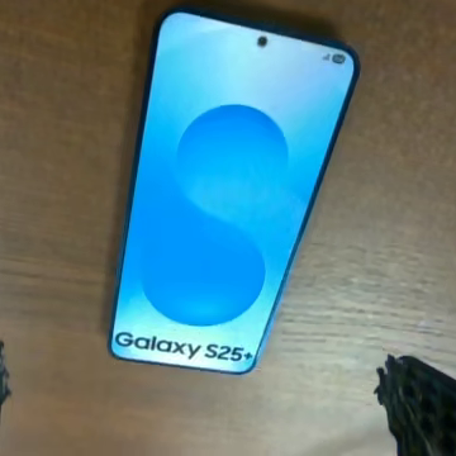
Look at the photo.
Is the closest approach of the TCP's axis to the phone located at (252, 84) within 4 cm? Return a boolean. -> False
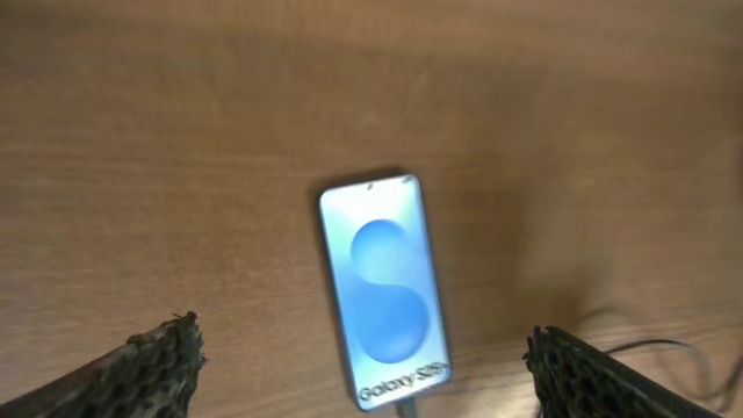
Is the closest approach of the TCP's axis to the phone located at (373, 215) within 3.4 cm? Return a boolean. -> False
